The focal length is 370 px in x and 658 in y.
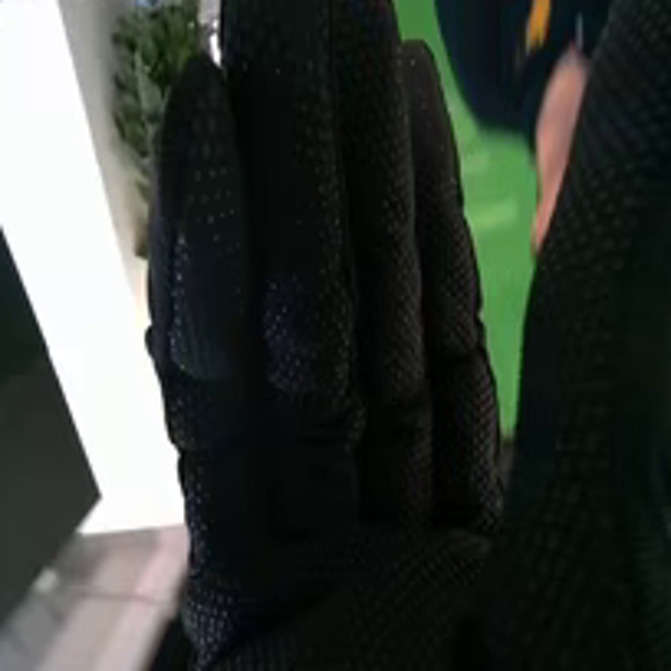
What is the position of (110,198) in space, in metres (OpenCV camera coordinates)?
(-1.571, -0.538, 2.627)

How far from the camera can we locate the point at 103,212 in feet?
8.584

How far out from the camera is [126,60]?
8.623 feet

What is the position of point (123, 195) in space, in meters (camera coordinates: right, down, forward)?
(-1.528, -0.569, 2.712)

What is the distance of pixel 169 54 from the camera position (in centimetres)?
264.4

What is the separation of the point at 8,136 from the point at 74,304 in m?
0.722

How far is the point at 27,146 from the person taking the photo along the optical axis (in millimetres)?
2553

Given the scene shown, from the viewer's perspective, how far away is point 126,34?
2623mm

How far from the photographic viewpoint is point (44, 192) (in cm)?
262.2

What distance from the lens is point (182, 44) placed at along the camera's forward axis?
8.716 feet

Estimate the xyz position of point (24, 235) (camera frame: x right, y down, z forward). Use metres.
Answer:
(-2.218, -0.405, 2.708)

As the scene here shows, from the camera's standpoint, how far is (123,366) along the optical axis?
2.891 meters

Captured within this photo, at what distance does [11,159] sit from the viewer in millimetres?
2585
